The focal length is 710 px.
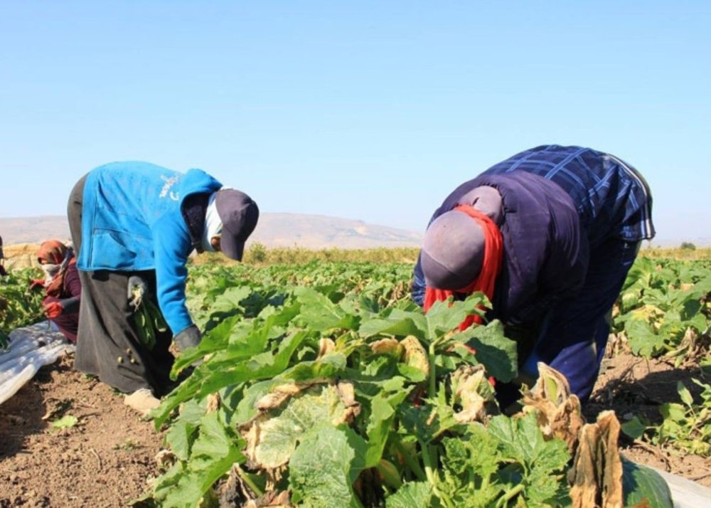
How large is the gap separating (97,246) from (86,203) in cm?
26

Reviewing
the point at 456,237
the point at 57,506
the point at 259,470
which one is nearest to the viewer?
the point at 259,470

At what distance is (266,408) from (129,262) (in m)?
2.87

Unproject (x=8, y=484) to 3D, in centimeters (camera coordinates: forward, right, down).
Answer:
(300, -146, 97)

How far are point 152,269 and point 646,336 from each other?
301 centimetres

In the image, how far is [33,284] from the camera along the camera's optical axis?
6727mm

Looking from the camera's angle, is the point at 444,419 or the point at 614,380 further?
the point at 614,380

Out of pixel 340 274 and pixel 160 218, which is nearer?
pixel 160 218

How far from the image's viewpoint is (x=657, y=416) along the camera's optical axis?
11.8 feet

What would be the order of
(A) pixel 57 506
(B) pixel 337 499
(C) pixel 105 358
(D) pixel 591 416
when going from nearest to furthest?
(B) pixel 337 499 < (A) pixel 57 506 < (D) pixel 591 416 < (C) pixel 105 358

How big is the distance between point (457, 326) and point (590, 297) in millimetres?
963

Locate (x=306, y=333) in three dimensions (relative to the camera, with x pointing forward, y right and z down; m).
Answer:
(1.82, -0.12, 0.20)

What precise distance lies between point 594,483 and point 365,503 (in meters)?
0.48

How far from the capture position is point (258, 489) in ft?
5.46

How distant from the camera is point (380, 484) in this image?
1.53 m

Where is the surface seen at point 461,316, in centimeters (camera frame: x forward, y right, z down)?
(185, 27, 16)

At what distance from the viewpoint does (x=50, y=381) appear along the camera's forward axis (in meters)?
4.96

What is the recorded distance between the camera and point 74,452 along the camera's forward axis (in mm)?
3496

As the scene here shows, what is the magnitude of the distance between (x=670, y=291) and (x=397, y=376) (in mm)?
3898

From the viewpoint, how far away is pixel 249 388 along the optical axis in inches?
71.4

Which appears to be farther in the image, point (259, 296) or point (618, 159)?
point (259, 296)

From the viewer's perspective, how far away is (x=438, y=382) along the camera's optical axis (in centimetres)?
180

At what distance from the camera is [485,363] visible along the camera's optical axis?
191 centimetres
